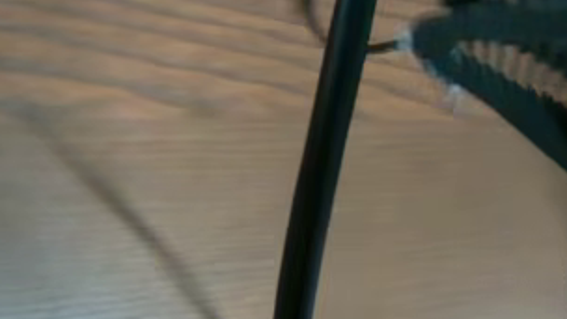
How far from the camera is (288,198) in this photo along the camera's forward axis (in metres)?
0.335

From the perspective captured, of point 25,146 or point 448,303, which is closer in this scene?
point 25,146

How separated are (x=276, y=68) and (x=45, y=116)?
0.122 meters

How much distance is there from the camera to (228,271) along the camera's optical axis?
1.043ft

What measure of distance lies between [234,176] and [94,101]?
8.0cm

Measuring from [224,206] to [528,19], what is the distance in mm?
185

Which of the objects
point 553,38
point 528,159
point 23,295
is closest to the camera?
point 553,38

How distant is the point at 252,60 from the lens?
32.4 cm

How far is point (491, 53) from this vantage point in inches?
7.47

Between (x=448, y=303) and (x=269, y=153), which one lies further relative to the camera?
(x=448, y=303)

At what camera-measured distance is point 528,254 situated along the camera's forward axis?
0.435 metres

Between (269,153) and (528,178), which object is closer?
(269,153)

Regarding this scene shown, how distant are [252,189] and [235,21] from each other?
88mm

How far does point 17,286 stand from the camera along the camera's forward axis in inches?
10.50

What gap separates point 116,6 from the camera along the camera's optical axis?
0.948 feet

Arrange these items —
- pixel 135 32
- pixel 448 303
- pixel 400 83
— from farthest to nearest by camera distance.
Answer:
1. pixel 448 303
2. pixel 400 83
3. pixel 135 32

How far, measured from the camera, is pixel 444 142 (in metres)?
0.392

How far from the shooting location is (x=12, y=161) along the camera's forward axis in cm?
26.6

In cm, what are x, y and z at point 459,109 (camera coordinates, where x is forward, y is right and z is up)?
(39.8, 11.4, 3.2)

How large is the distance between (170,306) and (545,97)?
0.662 ft

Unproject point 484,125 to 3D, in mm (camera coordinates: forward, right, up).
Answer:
(409, 134, 22)

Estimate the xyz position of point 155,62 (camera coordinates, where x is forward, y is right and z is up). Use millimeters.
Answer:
(298, -62, 47)

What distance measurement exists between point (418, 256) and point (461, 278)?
43 mm
